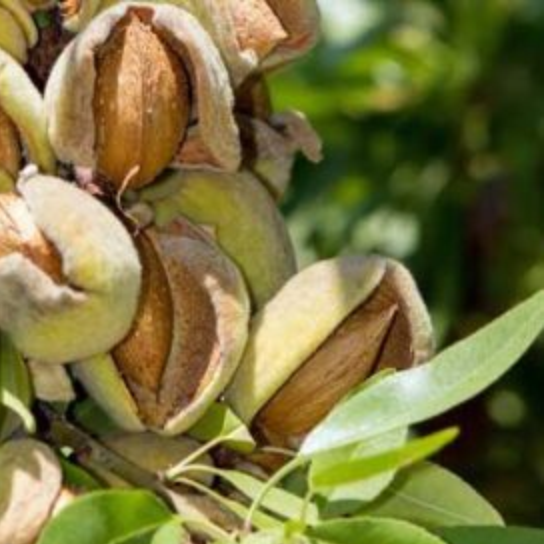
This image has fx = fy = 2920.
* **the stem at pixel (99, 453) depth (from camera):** 536 mm
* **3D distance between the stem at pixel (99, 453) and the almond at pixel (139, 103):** 65 mm
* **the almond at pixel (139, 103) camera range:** 540 mm
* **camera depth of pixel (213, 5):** 553 mm
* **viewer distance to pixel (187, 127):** 551 mm
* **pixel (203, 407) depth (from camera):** 535 mm
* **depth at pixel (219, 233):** 556 mm
